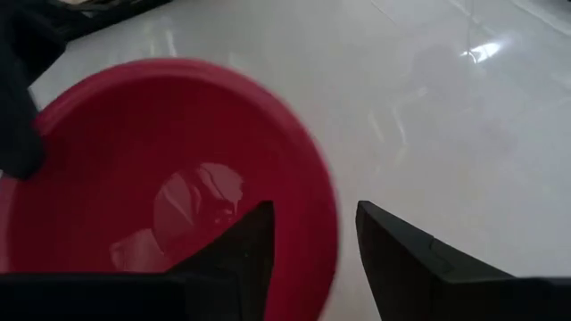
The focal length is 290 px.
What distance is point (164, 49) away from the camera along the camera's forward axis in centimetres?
37.4

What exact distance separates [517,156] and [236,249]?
240 millimetres

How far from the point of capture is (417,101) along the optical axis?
26.1 cm

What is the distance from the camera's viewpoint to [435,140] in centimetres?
23.7

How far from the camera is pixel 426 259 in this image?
6.4 centimetres

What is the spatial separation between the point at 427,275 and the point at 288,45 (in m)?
0.315

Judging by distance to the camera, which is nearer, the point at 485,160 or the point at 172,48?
the point at 485,160

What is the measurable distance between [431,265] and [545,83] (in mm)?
278

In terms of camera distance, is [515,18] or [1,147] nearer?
[1,147]

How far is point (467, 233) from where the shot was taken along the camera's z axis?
0.197m

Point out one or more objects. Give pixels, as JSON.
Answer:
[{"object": "red bowl", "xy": [161, 160]}]

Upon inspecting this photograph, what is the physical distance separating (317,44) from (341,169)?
0.162m

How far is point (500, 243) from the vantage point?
0.622 feet

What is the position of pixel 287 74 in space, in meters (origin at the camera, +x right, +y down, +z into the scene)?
(0.002, -0.094, 0.310)

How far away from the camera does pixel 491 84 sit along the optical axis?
254 millimetres

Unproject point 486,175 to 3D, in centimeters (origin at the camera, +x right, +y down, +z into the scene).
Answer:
(15.0, 1.0, 21.4)

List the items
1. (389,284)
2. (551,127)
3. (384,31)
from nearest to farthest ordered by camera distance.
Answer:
(389,284), (551,127), (384,31)

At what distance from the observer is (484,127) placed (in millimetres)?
235
